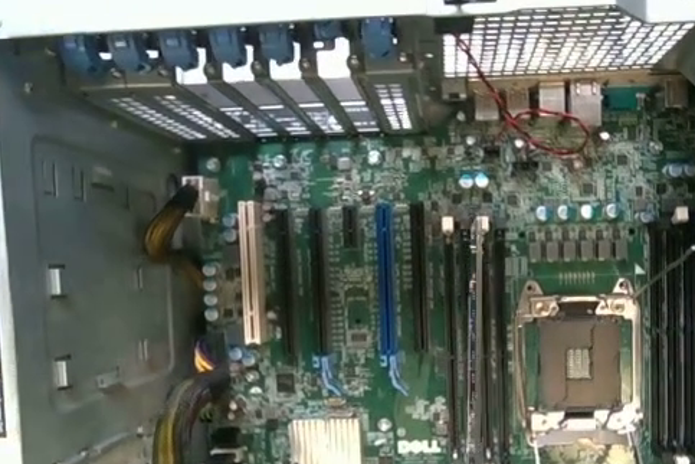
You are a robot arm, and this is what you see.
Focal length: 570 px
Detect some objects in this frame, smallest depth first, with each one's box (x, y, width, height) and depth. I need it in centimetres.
black cable connector: [164, 184, 35, 28]; 29.2 cm
white expansion slot: [237, 200, 31, 144]; 33.6 cm
black memory slot: [308, 208, 23, 148]; 34.0 cm
black memory slot: [409, 202, 20, 150]; 34.1 cm
black memory slot: [275, 209, 24, 154]; 34.1 cm
black memory slot: [649, 226, 19, 226]; 34.1 cm
black memory slot: [341, 205, 20, 44]; 34.1 cm
blue expansion slot: [376, 203, 31, 192]; 34.1 cm
black memory slot: [663, 229, 18, 222]; 34.3 cm
black memory slot: [443, 235, 17, 217]; 34.7 cm
black memory slot: [478, 233, 20, 221]; 35.2 cm

